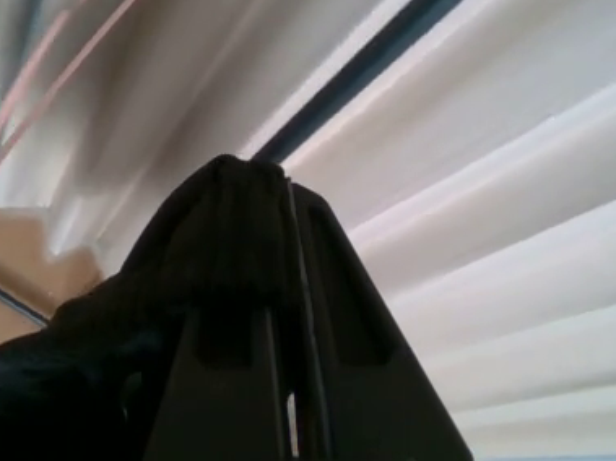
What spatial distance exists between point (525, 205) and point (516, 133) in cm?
11.2

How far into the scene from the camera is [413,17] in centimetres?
29.1

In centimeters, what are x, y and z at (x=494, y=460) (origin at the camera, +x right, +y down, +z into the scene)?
(44.0, 55.2, 131.8)

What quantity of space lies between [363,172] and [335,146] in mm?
59

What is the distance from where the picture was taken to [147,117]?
0.787 metres

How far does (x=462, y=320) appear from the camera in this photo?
90.1 cm

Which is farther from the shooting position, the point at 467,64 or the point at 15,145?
the point at 15,145

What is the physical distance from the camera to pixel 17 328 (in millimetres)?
1052

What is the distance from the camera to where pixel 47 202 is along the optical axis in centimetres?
111.8

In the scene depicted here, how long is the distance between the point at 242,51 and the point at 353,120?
0.180 metres

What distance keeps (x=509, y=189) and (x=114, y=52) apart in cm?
57.6

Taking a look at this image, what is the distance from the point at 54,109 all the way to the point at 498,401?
99.3cm

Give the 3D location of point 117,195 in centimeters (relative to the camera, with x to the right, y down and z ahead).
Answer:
(-38.5, -7.1, 100.7)

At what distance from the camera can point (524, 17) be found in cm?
56.1

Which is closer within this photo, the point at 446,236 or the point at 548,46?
the point at 548,46

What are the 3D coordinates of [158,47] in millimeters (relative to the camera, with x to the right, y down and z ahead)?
(-199, -243, 666)

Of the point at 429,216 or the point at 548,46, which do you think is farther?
the point at 429,216

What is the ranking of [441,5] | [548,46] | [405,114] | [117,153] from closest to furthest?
1. [441,5]
2. [548,46]
3. [405,114]
4. [117,153]

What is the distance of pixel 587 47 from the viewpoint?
0.534 meters

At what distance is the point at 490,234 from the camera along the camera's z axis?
732 millimetres

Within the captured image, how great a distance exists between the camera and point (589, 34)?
530 mm

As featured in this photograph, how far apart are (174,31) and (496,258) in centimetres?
52.9

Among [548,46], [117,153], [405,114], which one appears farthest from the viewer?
[117,153]
